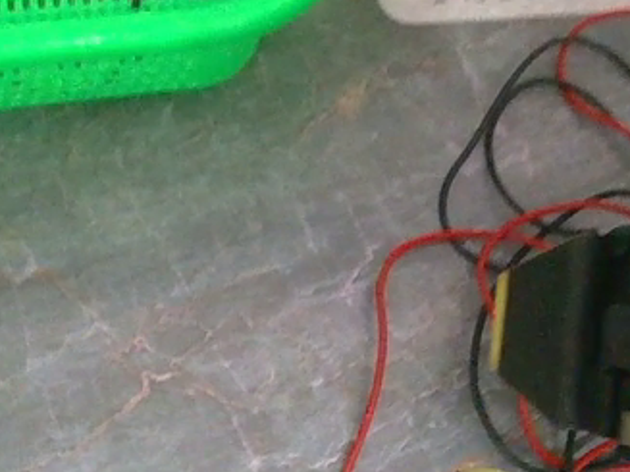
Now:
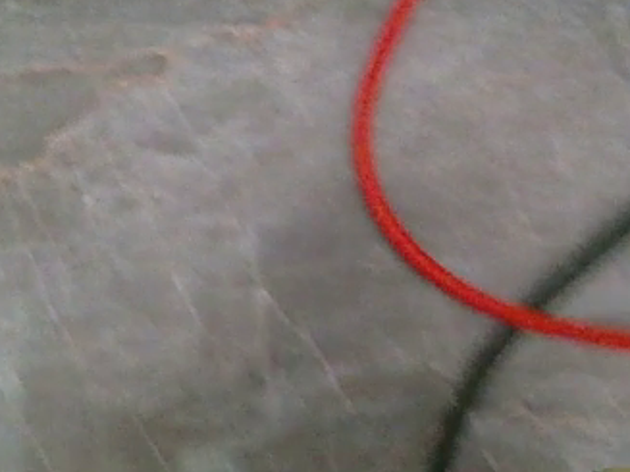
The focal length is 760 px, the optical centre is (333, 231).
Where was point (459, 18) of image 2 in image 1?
[164, 433]
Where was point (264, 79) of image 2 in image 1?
out of view
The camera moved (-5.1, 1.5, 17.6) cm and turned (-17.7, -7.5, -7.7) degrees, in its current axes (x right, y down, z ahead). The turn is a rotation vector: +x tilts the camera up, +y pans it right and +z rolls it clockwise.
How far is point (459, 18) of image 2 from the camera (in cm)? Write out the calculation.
Same point in image 1: (164, 433)
Lens distortion: small
Without the rotation = (164, 433) rotated by (17.7, 7.5, 7.7) degrees = (261, 176)
Shift in x = 261 - 459 = -198 px
Pixels from centre = 261 - 333 = -72 px
Depth = (focal length * move right - pixels from centre * move ahead) / shift = (760 * (-5.1) - (-72) * 17.6) / (-198) = (-3876 - (-1267.2)) / (-198) = -2608.8 / (-198) = 13.2 cm
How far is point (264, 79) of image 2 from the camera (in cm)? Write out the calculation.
Same point in image 1: out of view, so can't triangulate
Estimated depth: about 13.0 cm
